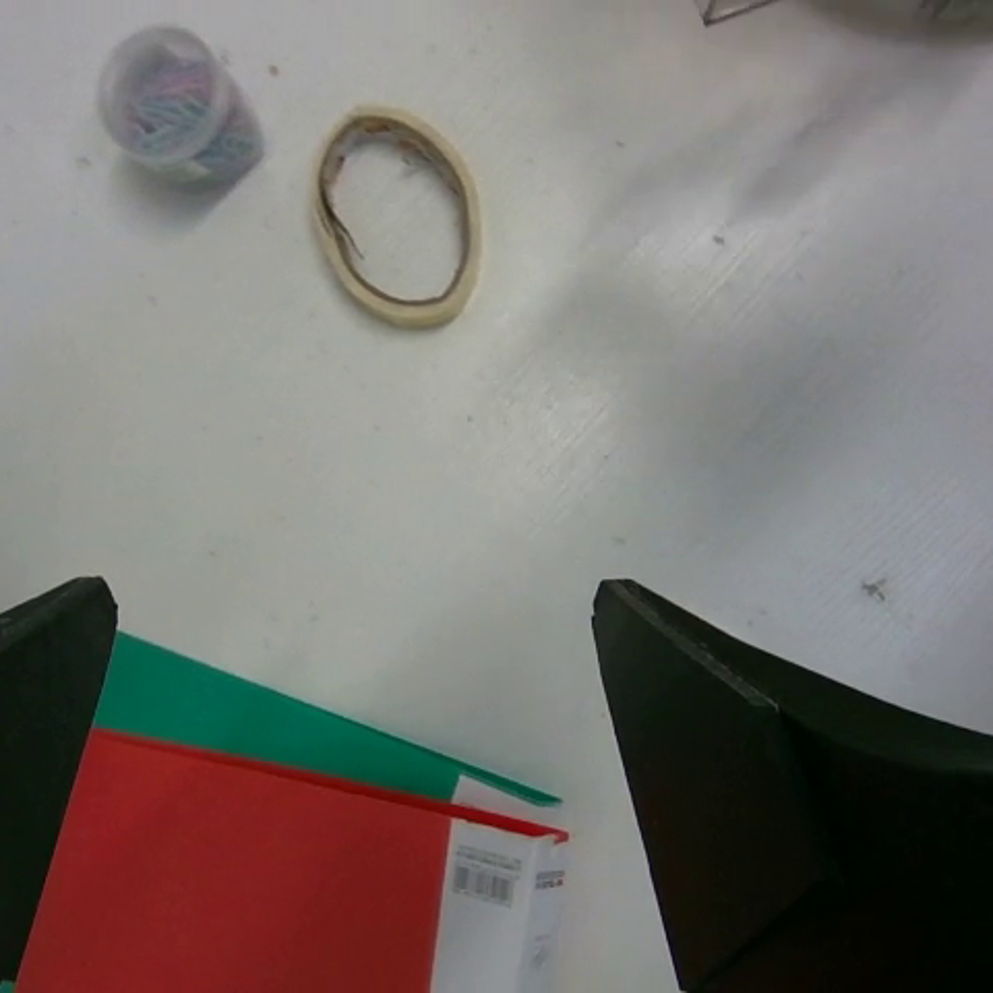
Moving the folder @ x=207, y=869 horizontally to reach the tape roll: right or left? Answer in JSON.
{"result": "right"}
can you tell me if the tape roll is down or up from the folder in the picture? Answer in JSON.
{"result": "up"}
